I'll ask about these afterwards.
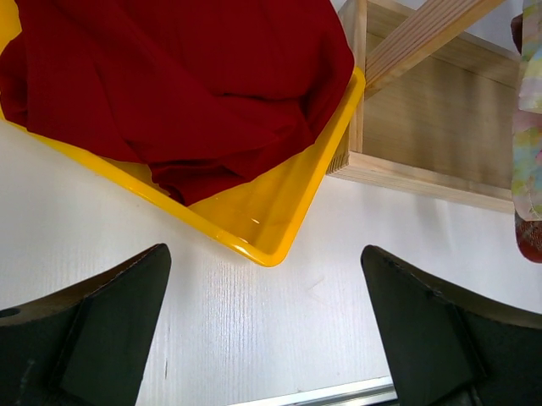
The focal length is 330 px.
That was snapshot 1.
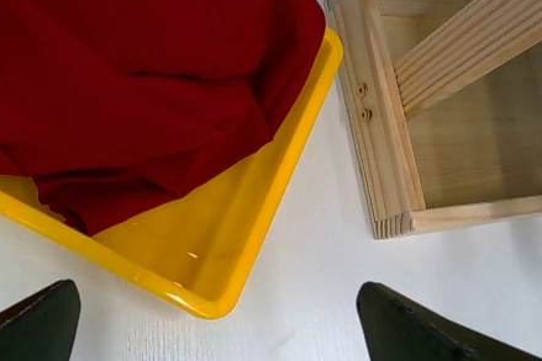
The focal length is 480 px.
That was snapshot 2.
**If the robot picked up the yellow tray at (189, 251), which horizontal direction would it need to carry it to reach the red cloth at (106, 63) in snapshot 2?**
Left

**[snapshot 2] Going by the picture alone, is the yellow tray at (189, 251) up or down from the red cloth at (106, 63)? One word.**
Down

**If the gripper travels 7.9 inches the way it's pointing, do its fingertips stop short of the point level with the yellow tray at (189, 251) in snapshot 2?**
No

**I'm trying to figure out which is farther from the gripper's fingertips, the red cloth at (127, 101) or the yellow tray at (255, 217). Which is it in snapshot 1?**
The yellow tray

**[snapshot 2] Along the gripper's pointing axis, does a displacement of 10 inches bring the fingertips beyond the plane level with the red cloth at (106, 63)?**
Yes

